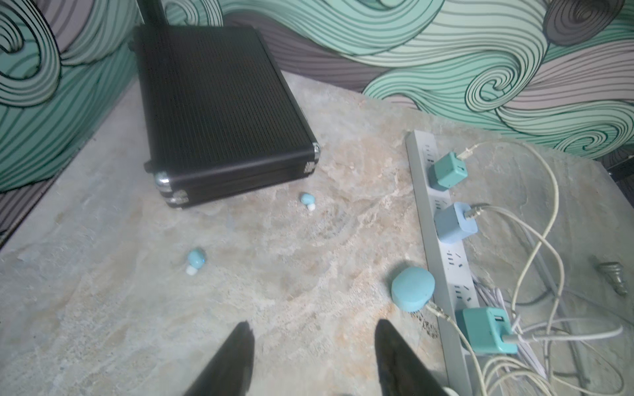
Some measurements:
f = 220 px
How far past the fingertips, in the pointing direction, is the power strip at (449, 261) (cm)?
18.2 centimetres

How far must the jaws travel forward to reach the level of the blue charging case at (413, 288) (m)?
0.141 metres

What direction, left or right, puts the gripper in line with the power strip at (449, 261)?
right

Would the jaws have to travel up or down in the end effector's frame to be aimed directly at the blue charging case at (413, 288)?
down

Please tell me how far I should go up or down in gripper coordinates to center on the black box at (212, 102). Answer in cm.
6.3 centimetres up

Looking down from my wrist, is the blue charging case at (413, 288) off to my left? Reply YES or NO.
NO

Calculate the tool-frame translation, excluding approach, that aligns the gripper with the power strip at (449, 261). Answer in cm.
19.3 centimetres right; 12.3 centimetres down

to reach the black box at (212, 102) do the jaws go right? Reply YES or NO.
NO

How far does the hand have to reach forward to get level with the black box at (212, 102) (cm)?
28.2 centimetres

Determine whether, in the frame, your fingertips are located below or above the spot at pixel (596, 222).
below

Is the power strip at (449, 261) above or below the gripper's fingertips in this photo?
above

